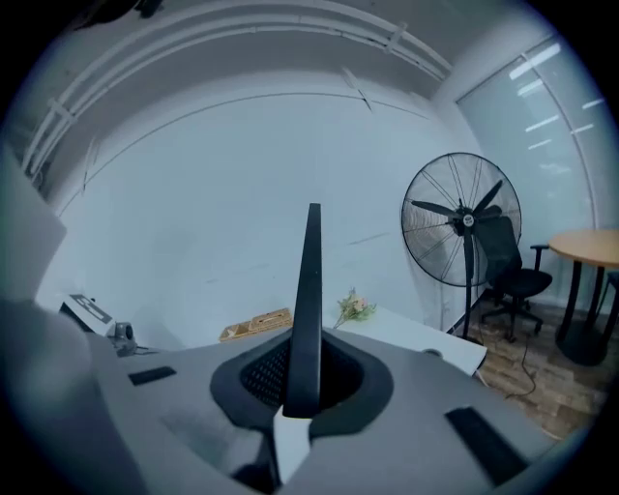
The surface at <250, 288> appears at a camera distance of 62.7 cm.
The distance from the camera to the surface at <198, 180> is 58.2 cm.
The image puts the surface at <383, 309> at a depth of 57.4 cm.
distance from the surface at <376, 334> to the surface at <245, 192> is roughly 79.8 cm
